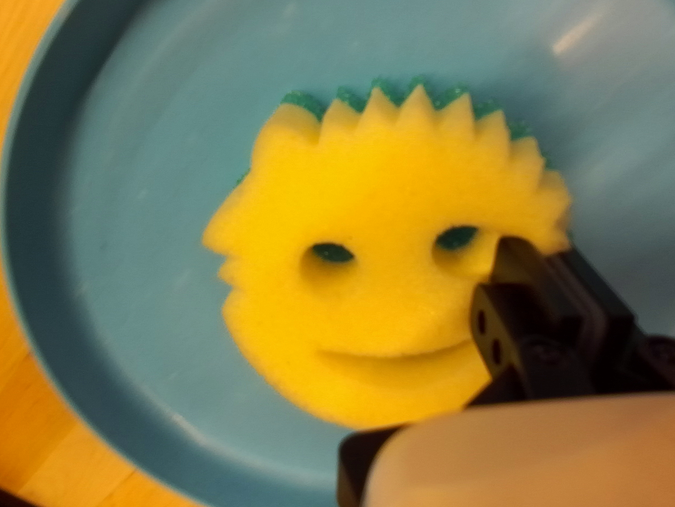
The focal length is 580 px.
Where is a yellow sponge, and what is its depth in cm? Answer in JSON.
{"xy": [381, 200], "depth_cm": 14.5}
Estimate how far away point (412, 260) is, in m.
0.153
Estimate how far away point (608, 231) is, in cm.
19.1
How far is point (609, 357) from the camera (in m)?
0.116
